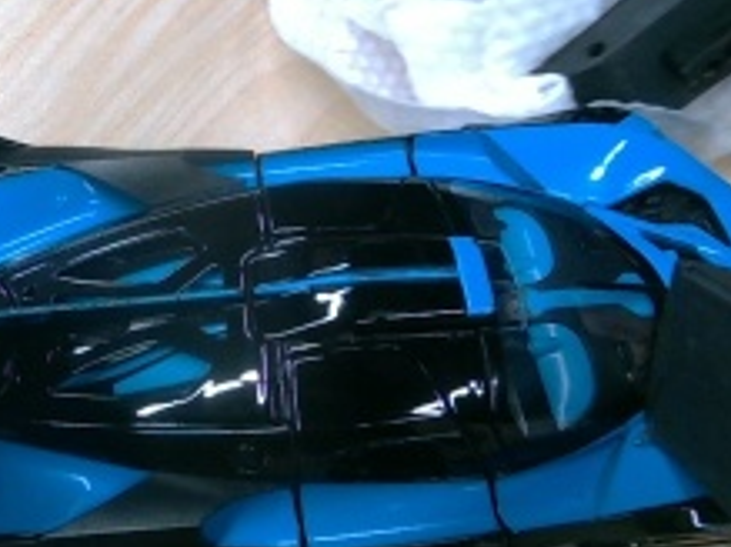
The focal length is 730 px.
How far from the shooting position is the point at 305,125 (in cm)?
15.1

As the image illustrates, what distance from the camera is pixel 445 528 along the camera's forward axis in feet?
0.308

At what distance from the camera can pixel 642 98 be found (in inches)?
5.26

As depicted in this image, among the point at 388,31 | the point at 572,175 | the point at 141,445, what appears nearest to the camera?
the point at 141,445

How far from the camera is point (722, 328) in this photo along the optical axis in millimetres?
81

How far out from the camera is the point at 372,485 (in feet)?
0.306

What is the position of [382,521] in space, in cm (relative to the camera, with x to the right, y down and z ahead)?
(0.2, 3.1, 9.3)

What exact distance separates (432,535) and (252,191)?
52mm

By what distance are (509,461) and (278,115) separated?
0.087 metres

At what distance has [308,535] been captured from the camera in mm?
90

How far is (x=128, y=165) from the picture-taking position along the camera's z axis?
4.19 inches

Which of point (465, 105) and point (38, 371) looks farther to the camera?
point (465, 105)

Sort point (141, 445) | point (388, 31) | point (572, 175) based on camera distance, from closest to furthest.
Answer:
point (141, 445), point (572, 175), point (388, 31)

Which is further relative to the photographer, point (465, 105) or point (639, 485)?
point (465, 105)

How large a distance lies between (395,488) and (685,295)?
0.131 ft

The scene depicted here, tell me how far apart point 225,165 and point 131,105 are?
5.1 centimetres

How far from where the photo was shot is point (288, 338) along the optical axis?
0.093 meters

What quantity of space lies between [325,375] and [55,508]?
3.7 centimetres

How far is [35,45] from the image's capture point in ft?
0.498

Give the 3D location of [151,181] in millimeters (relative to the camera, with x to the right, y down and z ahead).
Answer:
(-32, -14, 105)

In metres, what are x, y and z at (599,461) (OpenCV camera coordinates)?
(0.029, 0.024, 0.099)

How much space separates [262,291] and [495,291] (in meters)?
0.031

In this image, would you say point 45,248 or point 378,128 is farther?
point 378,128
